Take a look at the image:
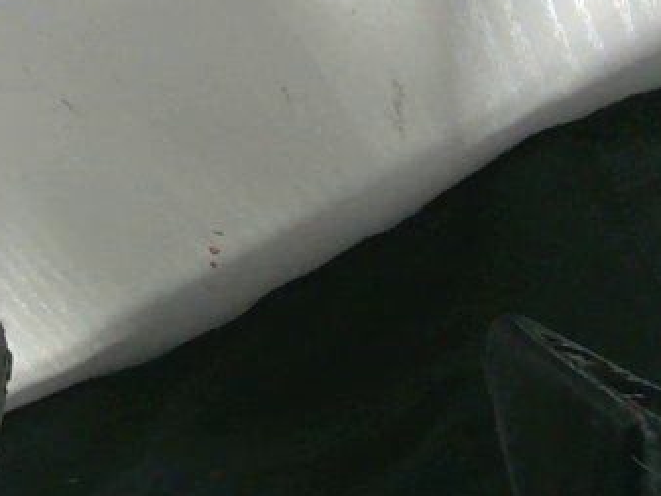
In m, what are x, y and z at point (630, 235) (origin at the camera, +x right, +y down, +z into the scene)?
(0.056, -0.003, 0.165)

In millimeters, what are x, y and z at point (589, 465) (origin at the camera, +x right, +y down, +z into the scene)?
(32, 27, 109)

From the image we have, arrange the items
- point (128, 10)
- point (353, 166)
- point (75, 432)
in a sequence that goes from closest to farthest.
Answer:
point (128, 10) < point (353, 166) < point (75, 432)

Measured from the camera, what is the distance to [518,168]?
0.152 m

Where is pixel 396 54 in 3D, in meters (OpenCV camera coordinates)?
(0.010, -0.031, 0.135)

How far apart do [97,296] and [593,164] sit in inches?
3.58

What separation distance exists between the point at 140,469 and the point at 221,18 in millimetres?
103

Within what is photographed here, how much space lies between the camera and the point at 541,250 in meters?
0.166

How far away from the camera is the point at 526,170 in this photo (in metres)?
0.153

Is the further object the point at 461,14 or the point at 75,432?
the point at 75,432

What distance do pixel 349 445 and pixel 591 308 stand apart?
59mm

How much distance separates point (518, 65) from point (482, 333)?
5.9 centimetres

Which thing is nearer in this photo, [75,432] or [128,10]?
[128,10]

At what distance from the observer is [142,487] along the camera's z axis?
0.186 m

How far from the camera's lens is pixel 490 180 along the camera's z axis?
153mm

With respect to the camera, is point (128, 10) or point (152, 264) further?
point (152, 264)

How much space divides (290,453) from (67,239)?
75 mm

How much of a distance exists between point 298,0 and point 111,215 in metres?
0.048

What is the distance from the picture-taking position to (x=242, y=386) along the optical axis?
0.567ft

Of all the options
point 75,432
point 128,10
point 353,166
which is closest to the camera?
point 128,10

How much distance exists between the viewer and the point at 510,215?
0.159 meters

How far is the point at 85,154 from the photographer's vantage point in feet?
0.442

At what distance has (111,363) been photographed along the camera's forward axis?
6.42 inches
